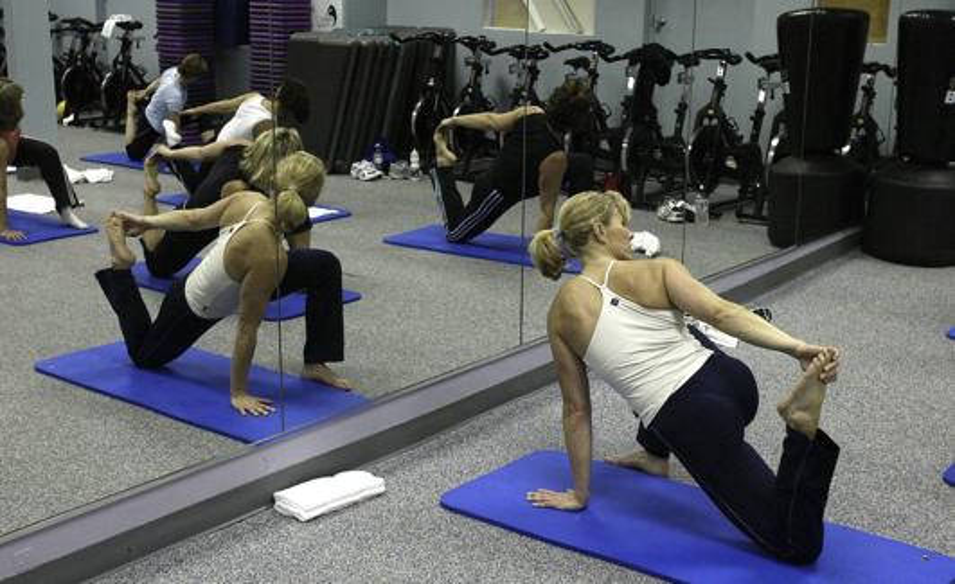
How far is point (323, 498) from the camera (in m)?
3.66
